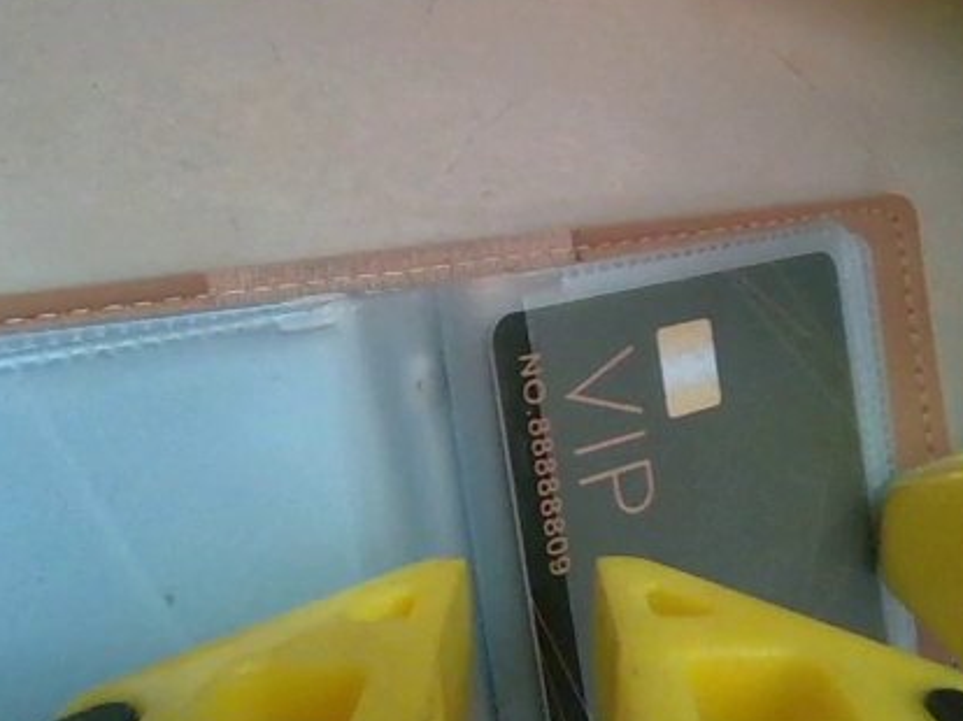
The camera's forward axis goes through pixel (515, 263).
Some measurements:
I'm trying to figure out where the dark VIP card is compared to the tips of the gripper fingers. Can you give me x, y, z in centimeters? The axes follow the camera: x right, y down, z forward. (2.0, -1.4, 2.4)
